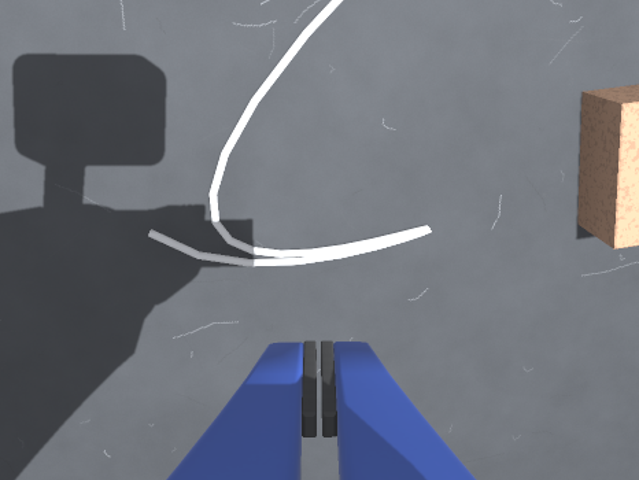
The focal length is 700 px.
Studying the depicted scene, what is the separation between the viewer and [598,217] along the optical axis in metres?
0.397

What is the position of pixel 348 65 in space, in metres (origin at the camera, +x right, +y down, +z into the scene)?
(0.016, -0.094, 0.376)

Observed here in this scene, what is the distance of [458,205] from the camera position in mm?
411

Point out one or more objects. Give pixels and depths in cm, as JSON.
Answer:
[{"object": "box", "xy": [627, 165], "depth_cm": 36.7}]

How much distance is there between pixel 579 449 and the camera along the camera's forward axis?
486mm

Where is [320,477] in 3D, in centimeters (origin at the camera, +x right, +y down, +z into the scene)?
(0.0, 16.0, 46.7)

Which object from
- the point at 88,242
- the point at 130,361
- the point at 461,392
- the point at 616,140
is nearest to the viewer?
the point at 616,140

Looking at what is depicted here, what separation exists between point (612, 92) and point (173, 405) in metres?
0.316

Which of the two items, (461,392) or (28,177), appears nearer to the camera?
(28,177)

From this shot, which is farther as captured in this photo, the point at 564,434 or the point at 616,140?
the point at 564,434

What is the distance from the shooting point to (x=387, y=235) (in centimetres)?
41.0

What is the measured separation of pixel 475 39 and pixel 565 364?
22.2 cm

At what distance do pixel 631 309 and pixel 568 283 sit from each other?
0.050 meters

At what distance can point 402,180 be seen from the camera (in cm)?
40.2

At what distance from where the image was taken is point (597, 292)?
1.456ft

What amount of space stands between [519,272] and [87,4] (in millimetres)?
288

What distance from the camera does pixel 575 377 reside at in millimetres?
465

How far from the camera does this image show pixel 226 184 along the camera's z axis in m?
0.390
